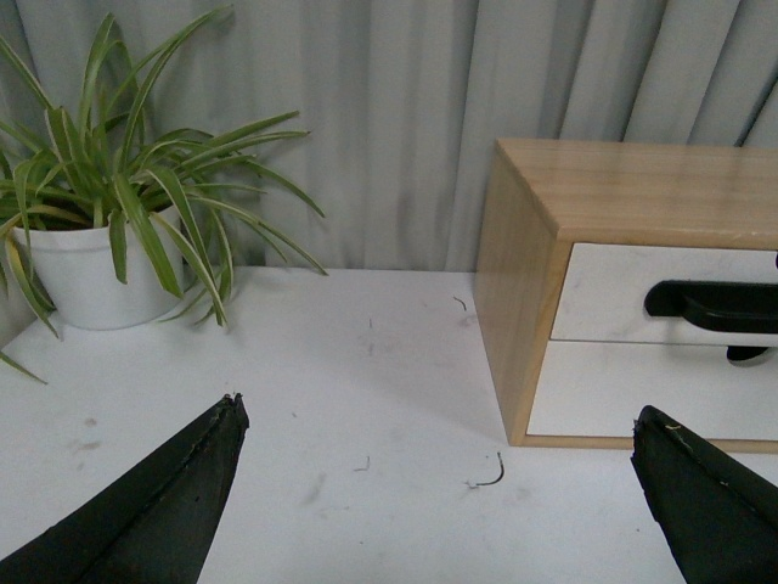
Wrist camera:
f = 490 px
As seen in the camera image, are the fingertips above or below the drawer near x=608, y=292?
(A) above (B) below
(B) below
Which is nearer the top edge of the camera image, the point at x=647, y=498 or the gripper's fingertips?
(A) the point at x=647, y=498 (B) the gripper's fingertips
(B) the gripper's fingertips
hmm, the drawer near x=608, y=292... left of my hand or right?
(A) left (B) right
(B) right
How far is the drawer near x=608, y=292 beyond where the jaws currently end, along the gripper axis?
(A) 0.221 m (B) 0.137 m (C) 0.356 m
(A) 0.221 m
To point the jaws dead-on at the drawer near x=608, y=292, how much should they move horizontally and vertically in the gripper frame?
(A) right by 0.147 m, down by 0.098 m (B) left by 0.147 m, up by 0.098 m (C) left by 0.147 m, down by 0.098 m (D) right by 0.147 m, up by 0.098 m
(A) right by 0.147 m, down by 0.098 m
